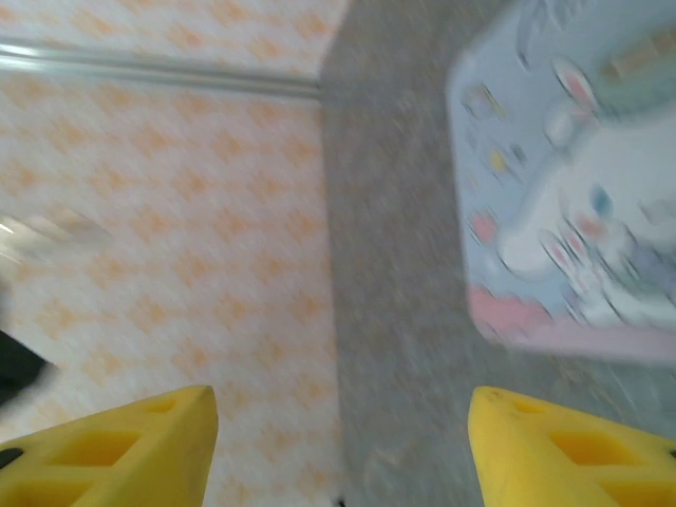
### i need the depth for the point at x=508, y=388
27.2 cm.

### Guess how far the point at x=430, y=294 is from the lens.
36.7 cm.

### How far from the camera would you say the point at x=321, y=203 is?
75.1 cm.

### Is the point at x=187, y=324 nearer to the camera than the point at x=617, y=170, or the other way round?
The point at x=617, y=170.

